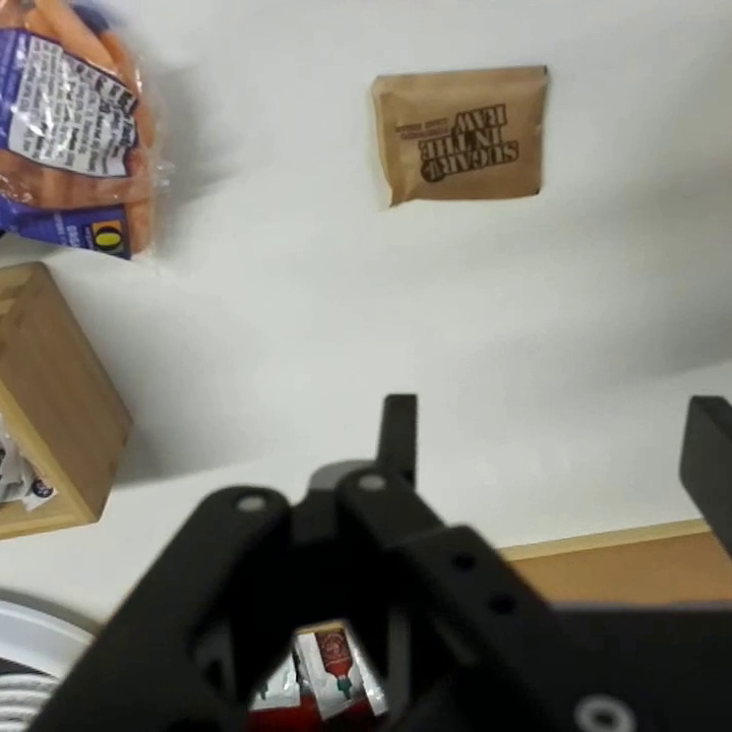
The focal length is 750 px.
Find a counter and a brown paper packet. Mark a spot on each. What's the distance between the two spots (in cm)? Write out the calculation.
Counter: at (266, 325), depth: about 34.1 cm
Brown paper packet: at (463, 134), depth: about 28.6 cm
Offset in the image plane: about 11.1 cm
Depth offset = 34.1 - 28.6 = 5.5 cm
Distance = sqrt(offset in the image plane^2 + depth offset^2) = sqrt(11.1^2 + 5.5^2) = 12.4 cm
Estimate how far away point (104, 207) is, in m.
0.272
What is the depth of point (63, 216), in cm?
26.9
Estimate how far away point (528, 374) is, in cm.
35.9
